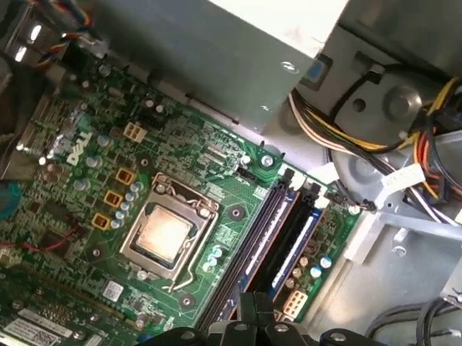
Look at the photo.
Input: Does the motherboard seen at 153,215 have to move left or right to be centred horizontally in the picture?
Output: Right
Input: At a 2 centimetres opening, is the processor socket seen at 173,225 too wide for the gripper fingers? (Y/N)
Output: Y
